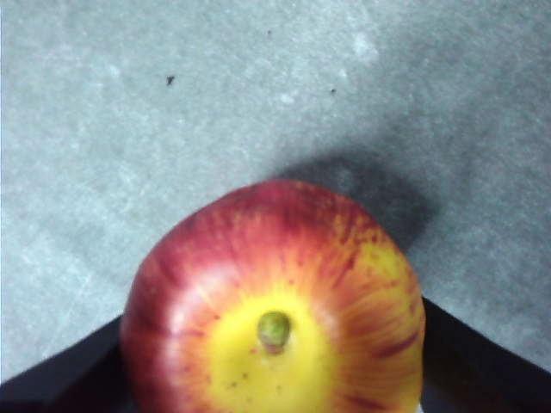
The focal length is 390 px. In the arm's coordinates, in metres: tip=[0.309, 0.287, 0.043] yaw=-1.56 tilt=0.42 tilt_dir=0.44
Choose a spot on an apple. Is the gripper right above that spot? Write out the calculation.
Apple: at (275, 311)
Going straight down, the gripper lands at: (285, 298)
Offset right in the image ≈ 0.006 m (as if seen from straight overhead; perspective puts the point's pixel left of the landing spot)
Offset up in the image ≈ 0.009 m (as if seen from straight overhead; perspective puts the point's pixel below the landing spot)
Image right, in the arm's axes = (cos(yaw), sin(yaw)) = (cos(-1.56), sin(-1.56)) = (0.011, -1.000)
Image up, in the arm's axes = (-sin(yaw), cos(yaw)) = (1.000, 0.011)
Move = offset right × image right + offset up × image up = 0.006 × (0.011, -1.000) + 0.009 × (1.000, 0.011) = (0.009, -0.006) m
Target = tip + move = (0.309, 0.287) + (0.009, -0.006) = (0.318, 0.281) m
Length of the move = √(0.009² + (-0.006)²) = 0.011 m
Lined up (within 0.02 m)? 0.011 < 0.02, so yes
